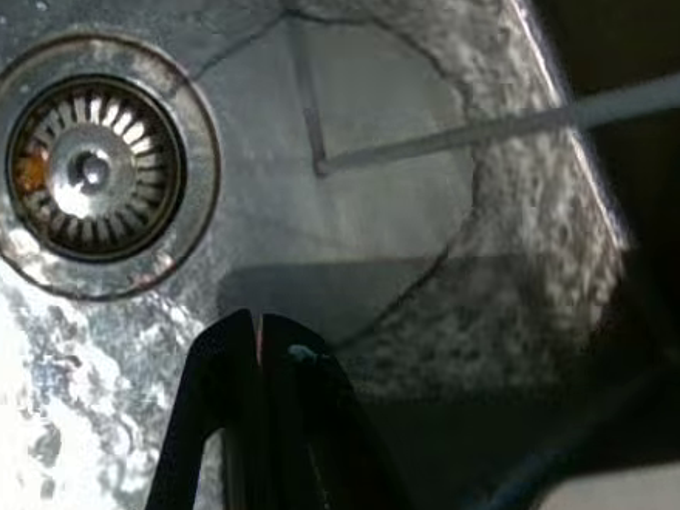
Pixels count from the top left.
Tell me if the surface at column 159, row 175 is nearer to the camera than 10in. (yes/no)
no
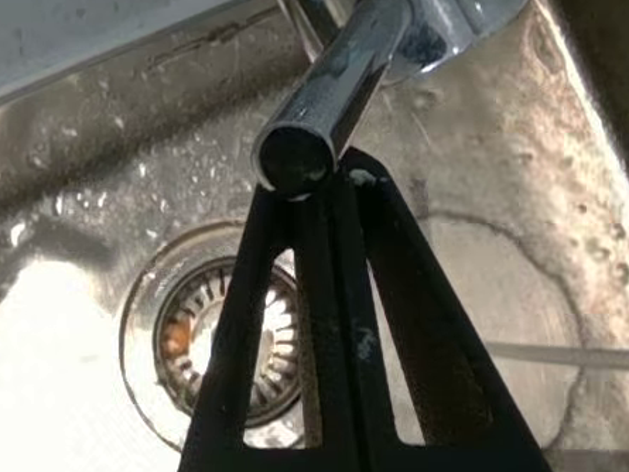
Tell me if the surface at column 536, row 96 is nearer to the camera than 50in. (yes/no)
yes
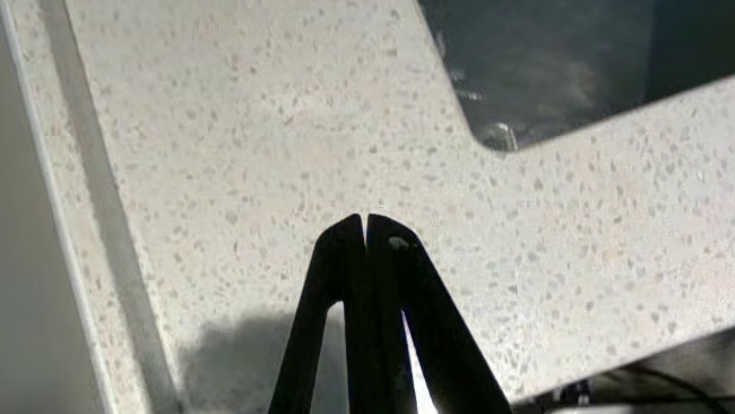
Tell me if the speckled counter seen at column 284, row 105 is nearer to the camera than 7.2in. (yes/no)
no
